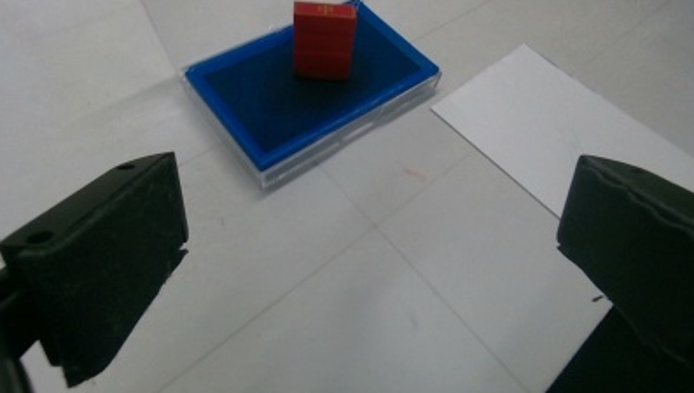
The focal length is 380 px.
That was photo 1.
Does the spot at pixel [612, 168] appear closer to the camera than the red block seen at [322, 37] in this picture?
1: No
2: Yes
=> 2
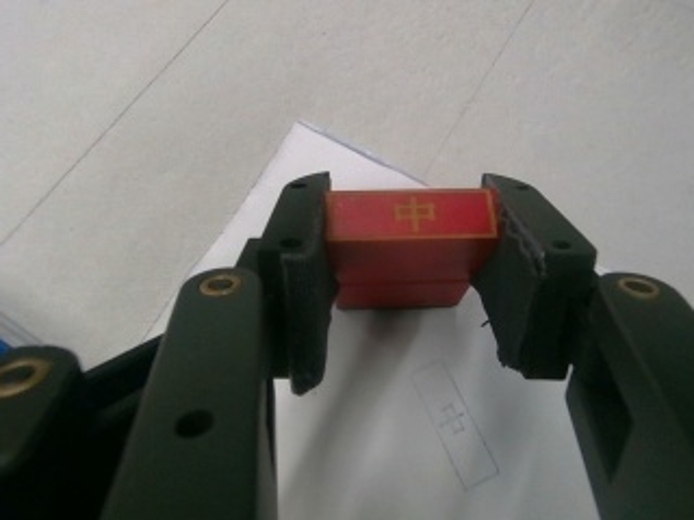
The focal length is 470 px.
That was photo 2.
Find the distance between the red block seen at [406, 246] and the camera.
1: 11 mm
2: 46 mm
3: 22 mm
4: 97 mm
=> 4
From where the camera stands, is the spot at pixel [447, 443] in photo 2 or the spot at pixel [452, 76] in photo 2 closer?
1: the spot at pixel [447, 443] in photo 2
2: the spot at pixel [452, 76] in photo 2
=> 1
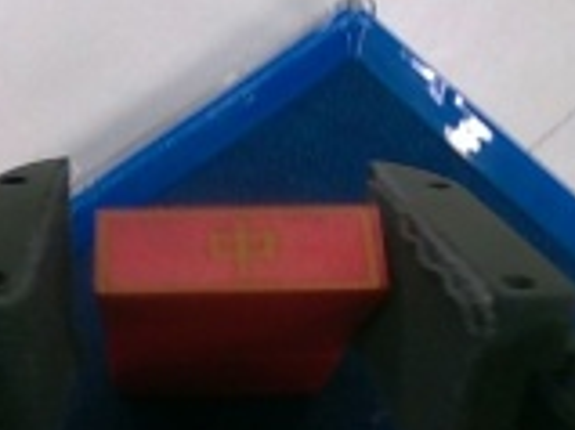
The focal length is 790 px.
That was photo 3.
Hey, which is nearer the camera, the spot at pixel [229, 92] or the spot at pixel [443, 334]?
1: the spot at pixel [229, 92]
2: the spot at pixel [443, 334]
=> 2
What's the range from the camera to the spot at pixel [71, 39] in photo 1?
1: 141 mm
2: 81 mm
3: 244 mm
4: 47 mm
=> 3
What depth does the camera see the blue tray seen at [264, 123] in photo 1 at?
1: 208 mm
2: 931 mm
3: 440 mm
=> 1
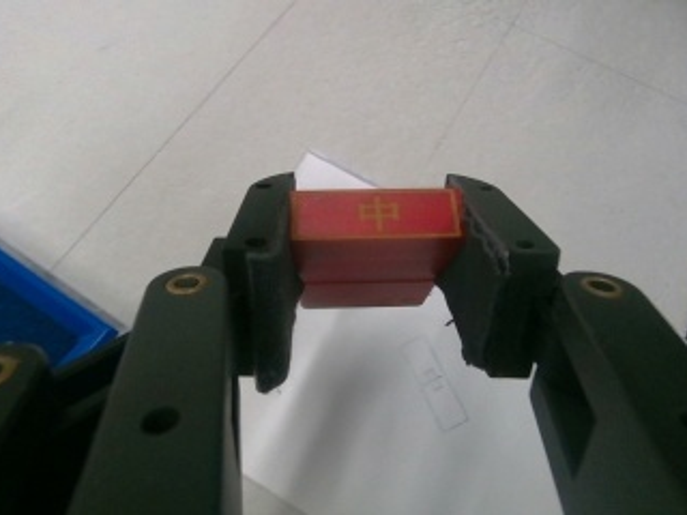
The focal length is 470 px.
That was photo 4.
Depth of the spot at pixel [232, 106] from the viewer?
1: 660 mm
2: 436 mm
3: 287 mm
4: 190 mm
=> 4
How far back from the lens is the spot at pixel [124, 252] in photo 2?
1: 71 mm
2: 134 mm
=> 2
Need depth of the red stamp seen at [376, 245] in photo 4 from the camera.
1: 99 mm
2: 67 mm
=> 1
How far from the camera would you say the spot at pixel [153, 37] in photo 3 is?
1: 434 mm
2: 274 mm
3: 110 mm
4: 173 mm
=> 4
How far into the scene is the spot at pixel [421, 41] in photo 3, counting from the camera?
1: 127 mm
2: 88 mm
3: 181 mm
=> 3
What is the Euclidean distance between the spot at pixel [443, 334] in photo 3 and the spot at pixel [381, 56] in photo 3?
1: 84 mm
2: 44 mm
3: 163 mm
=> 1
